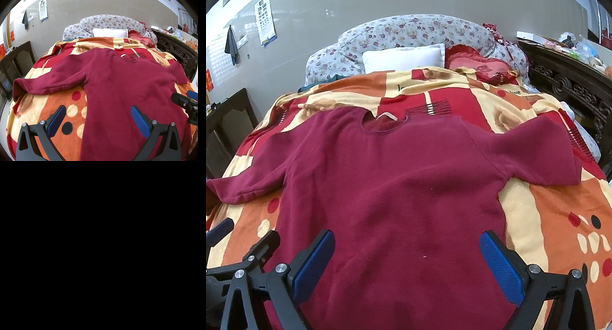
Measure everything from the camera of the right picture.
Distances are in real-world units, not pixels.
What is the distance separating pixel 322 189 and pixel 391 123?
0.17 m

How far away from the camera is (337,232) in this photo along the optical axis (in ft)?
0.64

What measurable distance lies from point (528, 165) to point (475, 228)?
0.485 feet

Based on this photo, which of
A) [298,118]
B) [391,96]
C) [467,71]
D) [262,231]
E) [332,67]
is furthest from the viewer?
[332,67]

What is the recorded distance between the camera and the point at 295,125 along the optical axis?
371 millimetres

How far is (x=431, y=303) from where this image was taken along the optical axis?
131mm

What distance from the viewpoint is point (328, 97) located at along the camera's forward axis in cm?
44.2

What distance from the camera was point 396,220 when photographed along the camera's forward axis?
195mm

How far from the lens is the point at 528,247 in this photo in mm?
161

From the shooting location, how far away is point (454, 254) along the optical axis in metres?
0.17

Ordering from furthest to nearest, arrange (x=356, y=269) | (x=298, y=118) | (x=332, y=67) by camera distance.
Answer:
(x=332, y=67) → (x=298, y=118) → (x=356, y=269)

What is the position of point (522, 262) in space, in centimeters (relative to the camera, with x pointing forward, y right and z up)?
(6.4, 5.8, -4.8)

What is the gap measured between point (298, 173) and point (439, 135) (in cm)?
23.7

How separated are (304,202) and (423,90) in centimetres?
41.8

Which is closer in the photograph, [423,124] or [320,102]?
[423,124]

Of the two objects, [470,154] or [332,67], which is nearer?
[470,154]

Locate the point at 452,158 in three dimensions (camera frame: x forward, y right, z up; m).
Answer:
(0.232, 0.059, 0.010)

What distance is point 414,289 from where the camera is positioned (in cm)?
14.4

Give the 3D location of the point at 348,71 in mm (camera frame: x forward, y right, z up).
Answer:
(791, -316, 502)

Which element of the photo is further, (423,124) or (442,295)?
(423,124)

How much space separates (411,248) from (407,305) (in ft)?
0.21

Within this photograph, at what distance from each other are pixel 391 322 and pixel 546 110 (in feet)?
2.16

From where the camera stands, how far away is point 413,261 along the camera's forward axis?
0.16m
